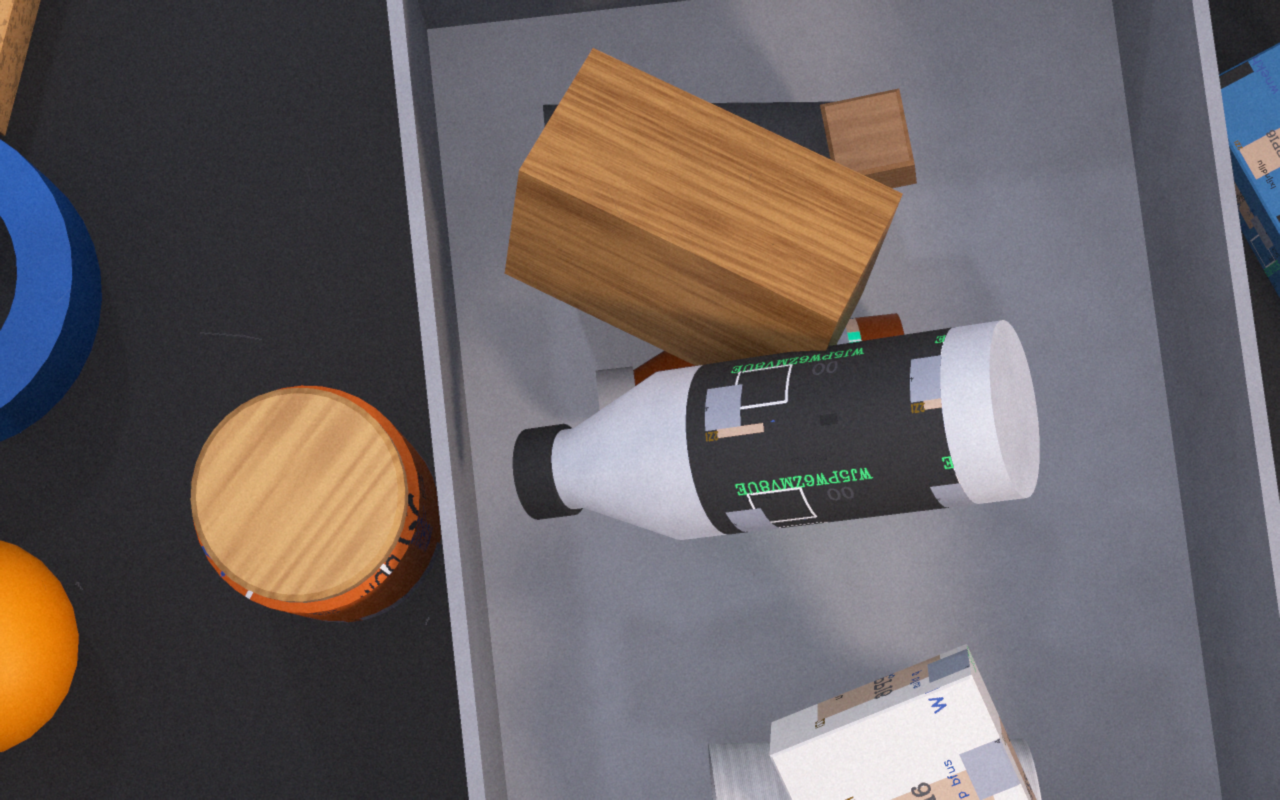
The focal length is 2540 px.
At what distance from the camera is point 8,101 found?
923mm

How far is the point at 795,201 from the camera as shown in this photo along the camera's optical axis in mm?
783

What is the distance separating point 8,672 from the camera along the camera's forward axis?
84.2cm

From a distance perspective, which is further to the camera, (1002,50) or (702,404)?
(1002,50)

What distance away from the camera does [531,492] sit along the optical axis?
816 millimetres

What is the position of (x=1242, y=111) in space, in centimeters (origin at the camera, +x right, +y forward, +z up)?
(21.0, 88.9, 10.1)

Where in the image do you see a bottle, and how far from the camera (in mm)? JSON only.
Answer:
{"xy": [799, 438], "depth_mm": 767}

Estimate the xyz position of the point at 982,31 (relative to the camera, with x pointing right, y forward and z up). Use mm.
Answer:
(125, 929, 135)

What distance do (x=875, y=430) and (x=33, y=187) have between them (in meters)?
0.315

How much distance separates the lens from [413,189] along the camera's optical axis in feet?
2.637

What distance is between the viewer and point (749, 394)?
0.778 metres

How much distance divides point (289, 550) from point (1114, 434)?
1.007 feet

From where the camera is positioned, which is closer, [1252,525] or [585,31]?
[1252,525]

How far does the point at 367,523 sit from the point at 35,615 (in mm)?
138

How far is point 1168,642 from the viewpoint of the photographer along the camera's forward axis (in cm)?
90.3

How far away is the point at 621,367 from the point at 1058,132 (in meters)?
0.181

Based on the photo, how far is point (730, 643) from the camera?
2.963 feet
